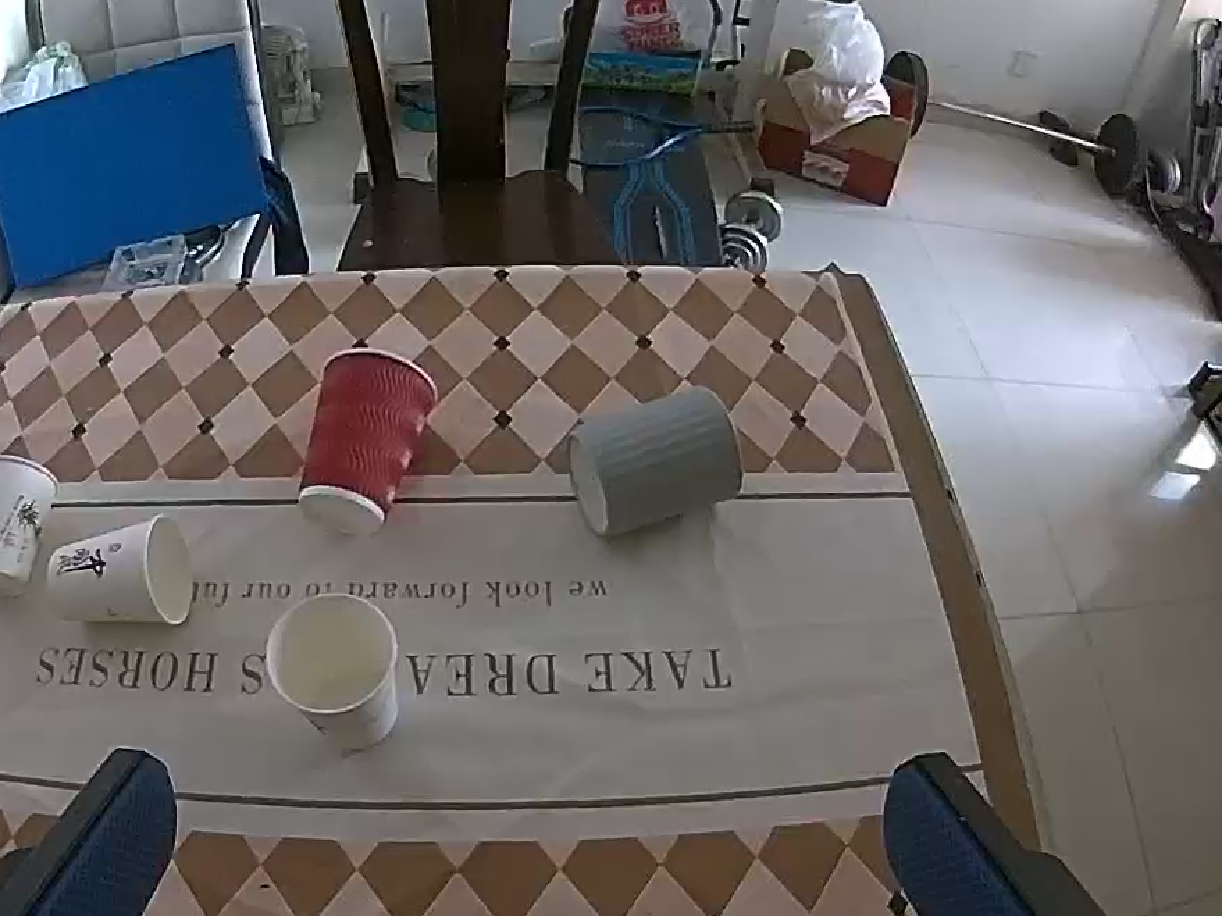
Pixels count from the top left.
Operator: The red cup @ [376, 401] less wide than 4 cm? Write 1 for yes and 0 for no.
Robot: 0
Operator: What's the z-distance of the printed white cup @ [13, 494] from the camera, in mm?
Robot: about 552 mm
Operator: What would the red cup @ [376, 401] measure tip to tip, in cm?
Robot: about 12.7 cm
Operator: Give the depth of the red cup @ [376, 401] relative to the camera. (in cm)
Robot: about 58.5 cm
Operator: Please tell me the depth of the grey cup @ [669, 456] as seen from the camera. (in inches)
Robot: about 22.0 in
